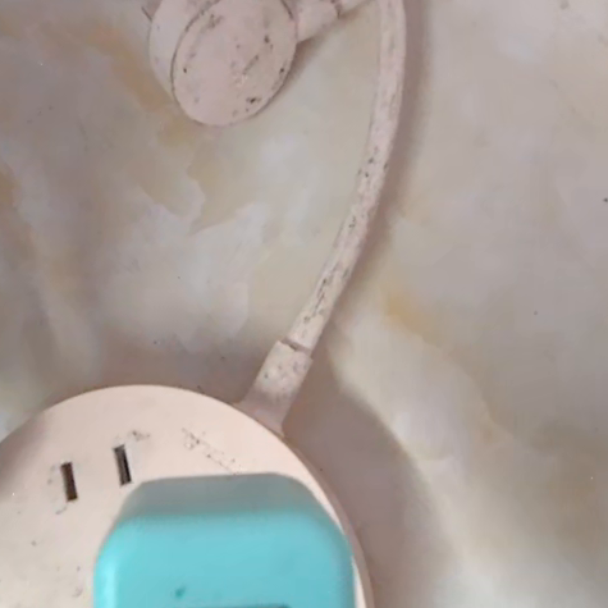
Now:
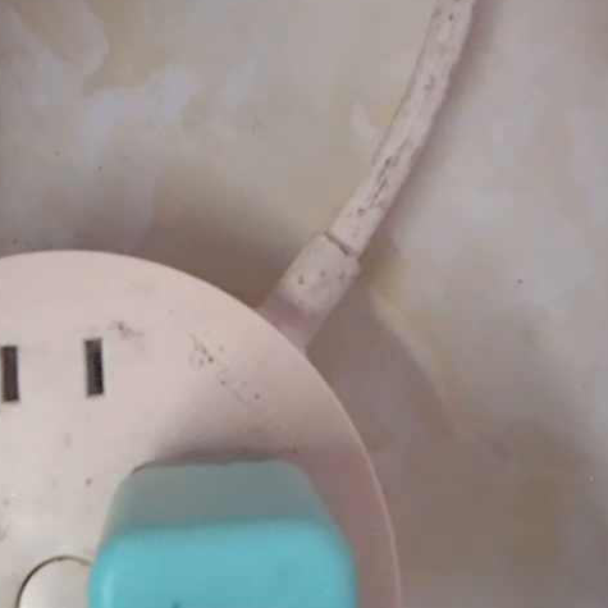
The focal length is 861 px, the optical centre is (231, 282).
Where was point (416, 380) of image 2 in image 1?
[462, 400]
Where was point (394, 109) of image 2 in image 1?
[416, 201]
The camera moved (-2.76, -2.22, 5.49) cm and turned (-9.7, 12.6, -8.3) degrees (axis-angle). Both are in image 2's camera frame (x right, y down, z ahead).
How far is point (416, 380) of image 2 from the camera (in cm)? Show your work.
Same point in image 1: (462, 400)
Lens distortion: small, but non-square pixels can throw off triangulation
Estimated depth ~ 16.2 cm
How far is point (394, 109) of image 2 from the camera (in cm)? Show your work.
Same point in image 1: (416, 201)
Lens distortion: small, but non-square pixels can throw off triangulation
Estimated depth ~ 16.7 cm
